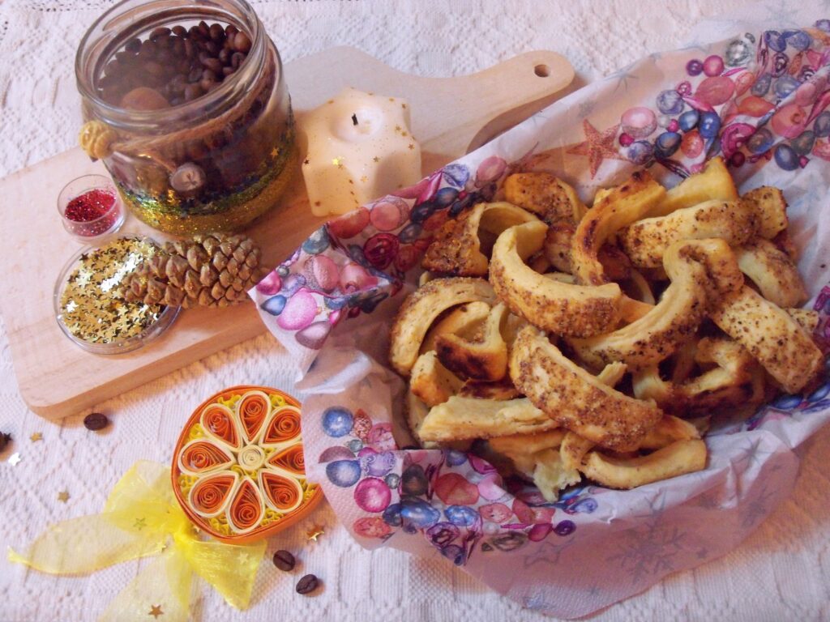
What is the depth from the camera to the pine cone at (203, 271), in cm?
38.8
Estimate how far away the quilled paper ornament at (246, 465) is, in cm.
37.5
